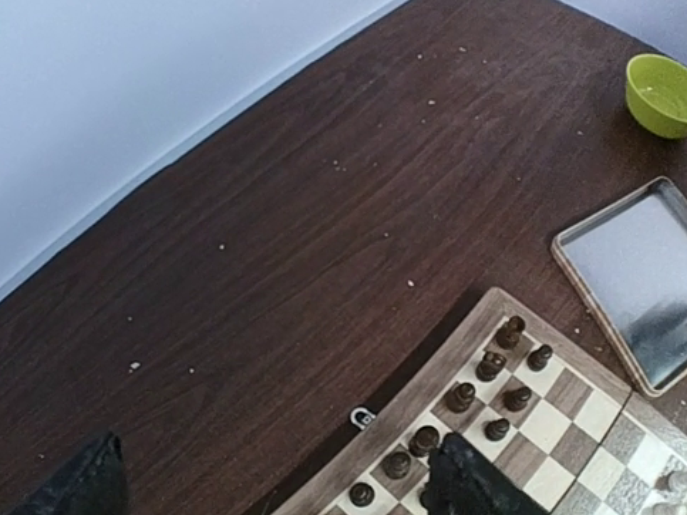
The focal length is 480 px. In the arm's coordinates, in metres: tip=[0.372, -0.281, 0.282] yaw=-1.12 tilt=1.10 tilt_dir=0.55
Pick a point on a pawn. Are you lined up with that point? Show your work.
Pawn: pixel (461, 397)
Spot straight below the gripper: (348, 508)
Error right in the image ~ 0.078 m
Error up in the image ~ 0.063 m
Image right, in the arm's axes = (cos(yaw), sin(yaw)) = (cos(-1.12), sin(-1.12)) = (0.436, -0.900)
Image up, in the arm's axes = (-sin(yaw), cos(yaw)) = (0.900, 0.436)
Move = error right * image right + error up * image up = 0.078 * (0.436, -0.900) + 0.063 * (0.900, 0.436) = (0.091, -0.043) m
Target = tip + move = (0.372, -0.281) + (0.091, -0.043) = (0.463, -0.324) m
Length of the move = sqrt(0.091**2 + (-0.043)**2) = 0.101 m
Lined up (within 0.02 m)? 0.101 >= 0.02, so no
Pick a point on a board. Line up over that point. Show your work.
Board: pixel (590, 451)
Spot straight below the gripper: (348, 508)
Error right in the image ~ 0.176 m
Error up in the image ~ 0.013 m
Image right, in the arm's axes = (cos(yaw), sin(yaw)) = (cos(-1.12), sin(-1.12)) = (0.436, -0.900)
Image up, in the arm's axes = (-sin(yaw), cos(yaw)) = (0.900, 0.436)
Move = error right * image right + error up * image up = 0.176 * (0.436, -0.900) + 0.013 * (0.900, 0.436) = (0.088, -0.153) m
Target = tip + move = (0.372, -0.281) + (0.088, -0.153) = (0.460, -0.434) m
Length of the move = sqrt(0.088**2 + (-0.153)**2) = 0.177 m
Lined up before moving (within 0.02 m)? 0.177 >= 0.02, so no
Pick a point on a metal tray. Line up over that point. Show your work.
Metal tray: pixel (637, 259)
Spot straight below the gripper: (348, 508)
Error right in the image ~ 0.283 m
Error up in the image ~ 0.170 m
Image right, in the arm's axes = (cos(yaw), sin(yaw)) = (cos(-1.12), sin(-1.12)) = (0.436, -0.900)
Image up, in the arm's axes = (-sin(yaw), cos(yaw)) = (0.900, 0.436)
Move = error right * image right + error up * image up = 0.283 * (0.436, -0.900) + 0.170 * (0.900, 0.436) = (0.276, -0.181) m
Target = tip + move = (0.372, -0.281) + (0.276, -0.181) = (0.648, -0.462) m
Length of the move = sqrt(0.276**2 + (-0.181)**2) = 0.330 m
Lined up before moving (within 0.02 m)? 0.330 >= 0.02, so no
